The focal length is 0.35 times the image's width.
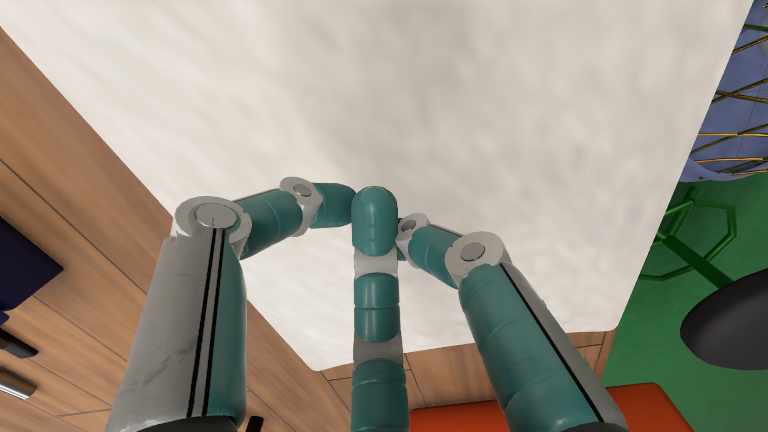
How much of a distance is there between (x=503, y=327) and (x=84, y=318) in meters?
0.465

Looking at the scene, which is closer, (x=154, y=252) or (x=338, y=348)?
(x=154, y=252)

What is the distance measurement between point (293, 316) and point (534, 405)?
0.947 feet

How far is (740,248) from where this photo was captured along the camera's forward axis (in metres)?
1.284

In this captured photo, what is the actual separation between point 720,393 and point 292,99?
3.340 metres

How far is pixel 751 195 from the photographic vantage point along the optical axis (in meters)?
1.130

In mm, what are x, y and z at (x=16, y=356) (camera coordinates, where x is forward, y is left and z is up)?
(361, 460, -176)

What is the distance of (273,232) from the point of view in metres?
0.088

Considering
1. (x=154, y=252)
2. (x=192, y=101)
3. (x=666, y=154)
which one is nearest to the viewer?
(x=192, y=101)

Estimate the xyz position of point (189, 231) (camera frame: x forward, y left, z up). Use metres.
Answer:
(0.067, 0.045, -0.004)

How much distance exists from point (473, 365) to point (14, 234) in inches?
19.57

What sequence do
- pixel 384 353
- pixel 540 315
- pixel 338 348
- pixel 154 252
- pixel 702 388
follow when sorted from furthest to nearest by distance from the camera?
1. pixel 702 388
2. pixel 338 348
3. pixel 154 252
4. pixel 384 353
5. pixel 540 315

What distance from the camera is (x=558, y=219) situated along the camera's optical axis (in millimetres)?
218

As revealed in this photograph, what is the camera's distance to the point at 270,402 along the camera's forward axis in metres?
0.446

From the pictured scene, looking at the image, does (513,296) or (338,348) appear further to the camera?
(338,348)

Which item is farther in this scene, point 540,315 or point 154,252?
point 154,252

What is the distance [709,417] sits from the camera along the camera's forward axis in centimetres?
225.9

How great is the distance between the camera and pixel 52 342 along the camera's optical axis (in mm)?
357

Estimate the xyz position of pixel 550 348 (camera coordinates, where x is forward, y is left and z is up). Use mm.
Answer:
(54, -31, -25)

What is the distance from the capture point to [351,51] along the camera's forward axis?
0.146 m

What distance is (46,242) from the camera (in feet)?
0.874

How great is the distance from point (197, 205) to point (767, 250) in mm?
2145

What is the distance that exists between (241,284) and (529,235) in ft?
0.711
